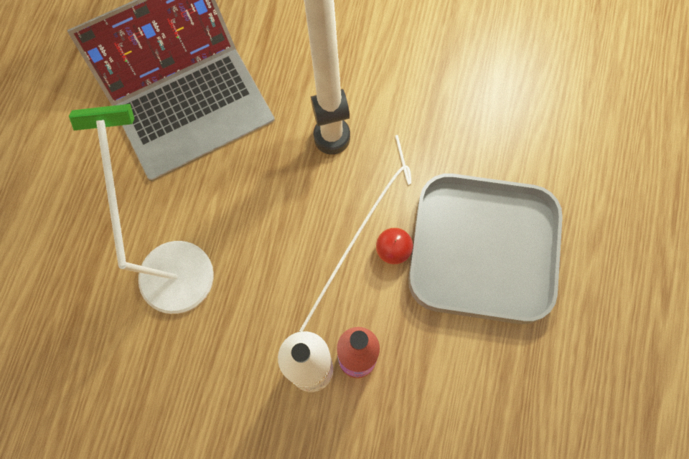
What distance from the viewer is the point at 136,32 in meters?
1.439

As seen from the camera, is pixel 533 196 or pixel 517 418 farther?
pixel 533 196

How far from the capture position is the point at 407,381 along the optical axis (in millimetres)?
1340

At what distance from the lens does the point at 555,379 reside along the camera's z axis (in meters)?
1.338

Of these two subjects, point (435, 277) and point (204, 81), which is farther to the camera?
point (204, 81)

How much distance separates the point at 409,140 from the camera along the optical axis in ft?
4.895

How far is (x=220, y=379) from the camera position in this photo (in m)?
1.344

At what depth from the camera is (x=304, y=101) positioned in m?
1.522

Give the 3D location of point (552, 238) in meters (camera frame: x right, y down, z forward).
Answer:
(0.443, 0.019, 1.416)

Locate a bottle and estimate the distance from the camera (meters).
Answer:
[306, 361], 1.063 meters

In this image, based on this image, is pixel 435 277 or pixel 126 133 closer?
pixel 435 277

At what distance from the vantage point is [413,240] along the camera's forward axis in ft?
4.602

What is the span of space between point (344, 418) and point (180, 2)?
942 mm

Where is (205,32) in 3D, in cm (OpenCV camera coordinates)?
(-31.2, -44.3, 149.9)

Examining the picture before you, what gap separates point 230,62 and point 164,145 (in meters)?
0.248

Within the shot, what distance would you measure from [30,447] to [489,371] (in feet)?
3.020

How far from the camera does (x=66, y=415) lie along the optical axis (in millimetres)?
1326
